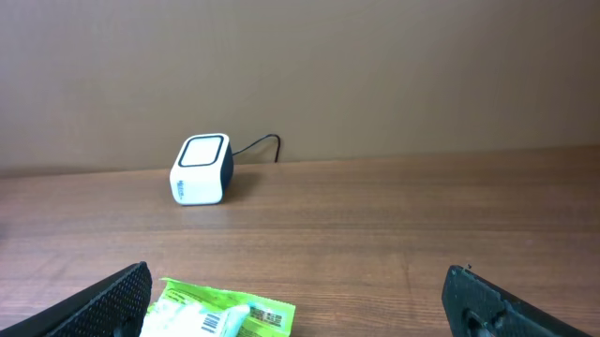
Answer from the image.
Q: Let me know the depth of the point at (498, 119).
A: Estimated at 557 millimeters.
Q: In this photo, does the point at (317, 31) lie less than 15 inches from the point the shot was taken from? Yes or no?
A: No.
